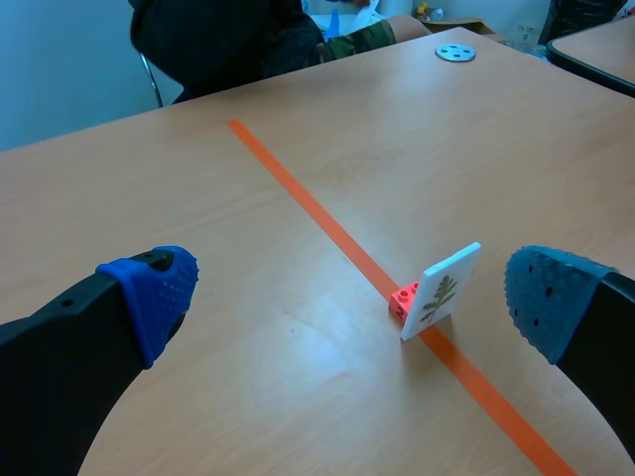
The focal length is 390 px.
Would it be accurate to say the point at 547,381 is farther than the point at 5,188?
No

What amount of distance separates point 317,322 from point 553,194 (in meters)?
0.318

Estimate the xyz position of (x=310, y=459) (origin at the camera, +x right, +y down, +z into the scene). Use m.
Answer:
(-0.008, 0.152, 0.275)

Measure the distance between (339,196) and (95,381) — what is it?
38.4 cm

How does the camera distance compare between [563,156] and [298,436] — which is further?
[563,156]

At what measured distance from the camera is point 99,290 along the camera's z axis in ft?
0.262

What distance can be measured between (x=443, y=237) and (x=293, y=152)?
21.7cm

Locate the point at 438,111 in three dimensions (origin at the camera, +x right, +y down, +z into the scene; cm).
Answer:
(16.8, -19.3, 55.8)

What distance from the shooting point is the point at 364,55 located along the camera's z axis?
0.674 m

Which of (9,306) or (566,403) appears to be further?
(9,306)

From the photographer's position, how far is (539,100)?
1.892 feet

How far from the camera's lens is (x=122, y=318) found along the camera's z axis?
3.37 inches

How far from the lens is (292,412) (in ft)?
0.970

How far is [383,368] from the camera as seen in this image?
1.043 ft

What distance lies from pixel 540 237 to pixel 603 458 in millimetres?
210

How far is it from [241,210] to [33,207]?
9.39 inches

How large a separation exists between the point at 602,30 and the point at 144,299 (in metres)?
1.133

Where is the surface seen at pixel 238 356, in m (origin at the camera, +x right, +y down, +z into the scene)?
(-0.068, 0.092, 0.324)

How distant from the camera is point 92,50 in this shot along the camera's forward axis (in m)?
0.912

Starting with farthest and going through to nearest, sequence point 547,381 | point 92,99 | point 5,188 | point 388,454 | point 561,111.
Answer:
point 92,99 → point 561,111 → point 5,188 → point 547,381 → point 388,454

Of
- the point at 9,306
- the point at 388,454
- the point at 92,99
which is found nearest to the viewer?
the point at 388,454

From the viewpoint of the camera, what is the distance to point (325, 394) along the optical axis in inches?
12.00

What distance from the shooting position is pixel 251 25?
60.6 cm
